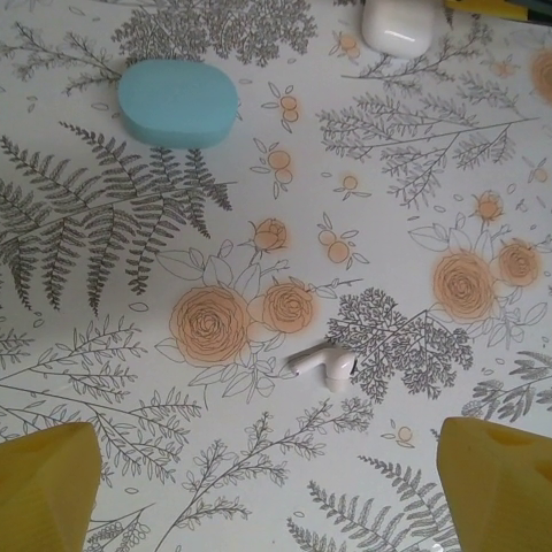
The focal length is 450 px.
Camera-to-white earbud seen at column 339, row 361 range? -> 22.0 centimetres
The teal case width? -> 5.7 centimetres
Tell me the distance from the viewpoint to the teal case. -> 22.0 centimetres
